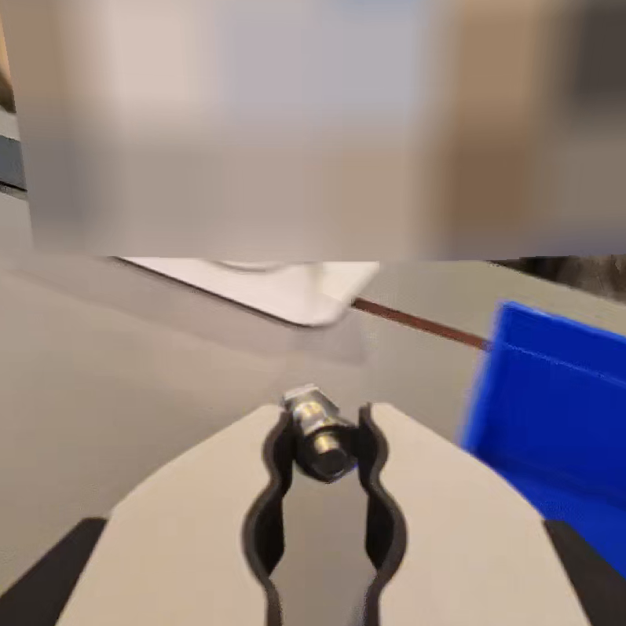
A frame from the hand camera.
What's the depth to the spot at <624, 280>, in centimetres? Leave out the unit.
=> 258.3
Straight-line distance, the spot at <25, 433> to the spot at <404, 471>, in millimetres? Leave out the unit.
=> 324
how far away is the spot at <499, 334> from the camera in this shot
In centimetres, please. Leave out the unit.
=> 35.2
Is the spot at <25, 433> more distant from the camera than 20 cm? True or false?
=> True
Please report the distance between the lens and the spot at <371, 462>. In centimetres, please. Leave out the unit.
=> 11.9
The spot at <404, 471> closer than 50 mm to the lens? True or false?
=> False
